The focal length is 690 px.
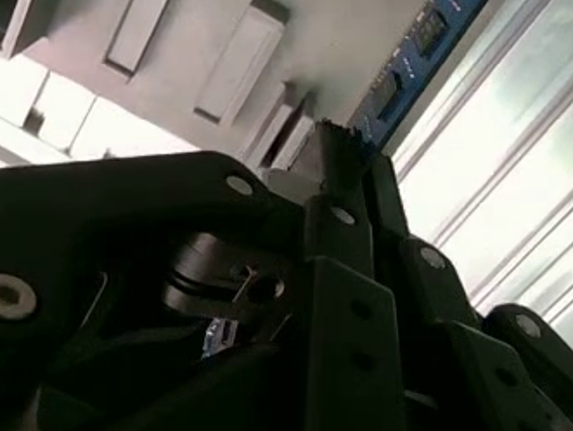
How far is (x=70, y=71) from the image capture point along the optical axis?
308mm

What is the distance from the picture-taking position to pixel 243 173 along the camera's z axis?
122mm

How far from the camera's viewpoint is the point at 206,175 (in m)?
0.115

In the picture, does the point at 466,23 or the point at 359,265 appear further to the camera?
the point at 466,23

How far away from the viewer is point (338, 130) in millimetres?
165

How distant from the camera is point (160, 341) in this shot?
106mm

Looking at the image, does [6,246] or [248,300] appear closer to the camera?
[6,246]

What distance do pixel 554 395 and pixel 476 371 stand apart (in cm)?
2.8

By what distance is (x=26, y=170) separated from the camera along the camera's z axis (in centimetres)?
9.5

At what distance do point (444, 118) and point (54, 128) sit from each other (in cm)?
18.4

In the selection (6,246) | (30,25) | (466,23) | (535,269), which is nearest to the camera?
(6,246)

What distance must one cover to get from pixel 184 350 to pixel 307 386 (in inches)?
1.36

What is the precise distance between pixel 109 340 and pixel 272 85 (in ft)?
0.713

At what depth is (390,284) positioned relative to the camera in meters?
0.126

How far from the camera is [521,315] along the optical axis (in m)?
0.128

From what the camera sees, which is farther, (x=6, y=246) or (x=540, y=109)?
(x=540, y=109)

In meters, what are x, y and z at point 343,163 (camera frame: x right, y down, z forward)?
(0.012, -0.011, 0.148)

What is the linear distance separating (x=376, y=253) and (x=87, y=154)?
0.236 meters

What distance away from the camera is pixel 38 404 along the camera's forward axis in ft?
0.251

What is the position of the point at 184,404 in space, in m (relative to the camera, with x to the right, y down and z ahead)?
(-0.011, 0.021, 0.076)

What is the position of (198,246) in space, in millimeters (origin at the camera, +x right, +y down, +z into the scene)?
(-14, 5, 108)

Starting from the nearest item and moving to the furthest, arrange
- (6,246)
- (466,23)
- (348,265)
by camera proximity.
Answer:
(6,246), (348,265), (466,23)
